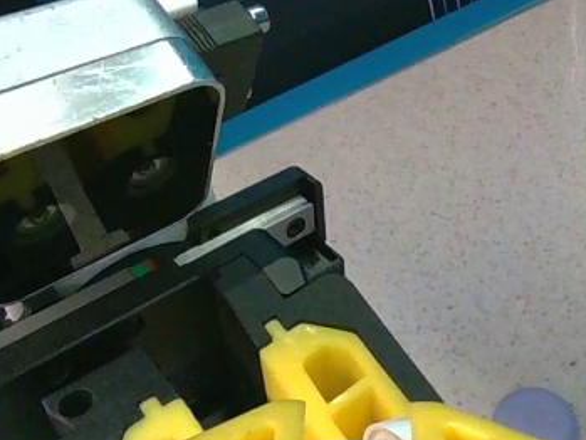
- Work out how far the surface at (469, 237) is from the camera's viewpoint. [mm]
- 518 millimetres
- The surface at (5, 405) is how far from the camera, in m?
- 0.129 metres
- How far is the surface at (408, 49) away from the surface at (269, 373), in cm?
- 69.8 centimetres
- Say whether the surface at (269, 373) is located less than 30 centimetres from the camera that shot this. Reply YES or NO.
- YES
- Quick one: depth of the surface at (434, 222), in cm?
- 54.0 centimetres
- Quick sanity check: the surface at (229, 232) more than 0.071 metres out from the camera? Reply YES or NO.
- YES
